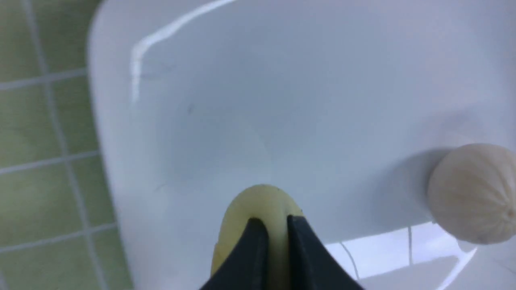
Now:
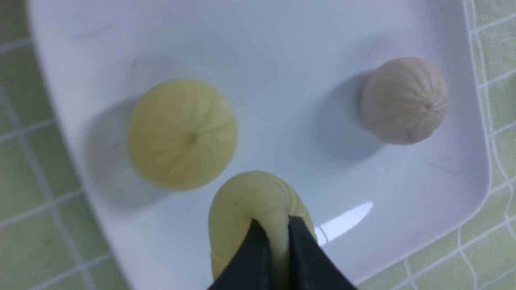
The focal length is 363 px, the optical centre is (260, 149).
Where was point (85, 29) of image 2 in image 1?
[144, 71]
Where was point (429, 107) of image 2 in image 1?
[512, 215]
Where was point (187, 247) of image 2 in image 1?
out of view
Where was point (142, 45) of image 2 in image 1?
[200, 92]
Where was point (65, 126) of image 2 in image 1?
[107, 172]
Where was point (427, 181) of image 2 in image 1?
[486, 278]
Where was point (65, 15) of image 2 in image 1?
[126, 57]
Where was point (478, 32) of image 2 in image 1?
out of view
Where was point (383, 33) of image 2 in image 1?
[469, 109]
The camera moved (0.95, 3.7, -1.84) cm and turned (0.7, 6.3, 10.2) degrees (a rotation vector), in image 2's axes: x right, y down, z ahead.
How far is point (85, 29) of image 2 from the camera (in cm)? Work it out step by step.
In image 1: (144, 71)
Lens distortion: small
Without the rotation = (144, 71) rotated by (-0.7, -6.3, -10.2) degrees = (86, 99)
Disparity in y = 99 - 29 = 70 px
Pixels from centre = 99 - 149 = -50 px
Depth = (focal length * move down - pixels from centre * move ahead) / disparity = (363 * 3.7 - (-50) * (-1.84)) / 70 = (1343.1 - 92) / 70 = 1251.1 / 70 = 17.9 cm
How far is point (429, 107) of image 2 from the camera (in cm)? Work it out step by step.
In image 1: (512, 215)
Lens distortion: small
Without the rotation = (512, 215) rotated by (-0.7, -6.3, -10.2) degrees = (465, 176)
Disparity in y = 176 - 107 = 69 px
Pixels from centre = 176 - 149 = 27 px
Depth = (focal length * move down - pixels from centre * move ahead) / disparity = (363 * 3.7 - 27 * (-1.84)) / 69 = (1343.1 - (-49.68)) / 69 = 1392.78 / 69 = 20.2 cm
